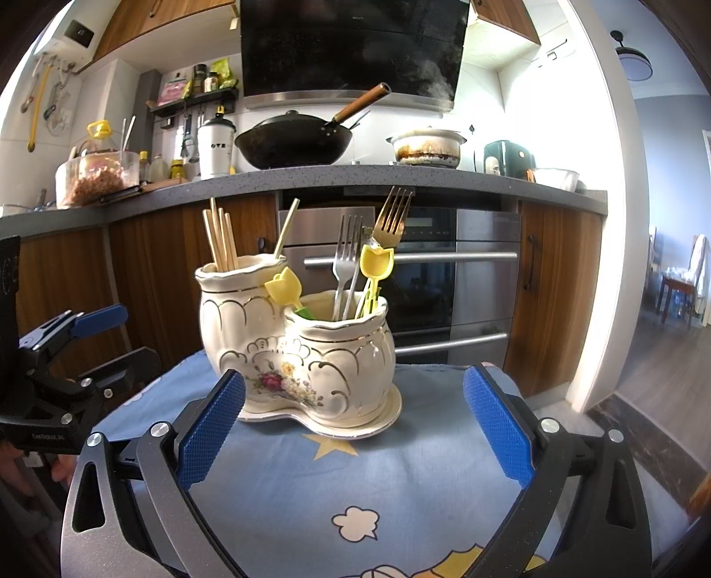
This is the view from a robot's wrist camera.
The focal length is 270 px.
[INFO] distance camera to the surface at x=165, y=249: 507 mm.
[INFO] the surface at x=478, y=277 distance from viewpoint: 624 mm.
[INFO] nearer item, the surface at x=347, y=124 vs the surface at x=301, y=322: The surface at x=301, y=322.
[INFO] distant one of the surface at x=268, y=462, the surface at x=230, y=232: The surface at x=230, y=232.
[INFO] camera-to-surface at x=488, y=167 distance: 944 mm.
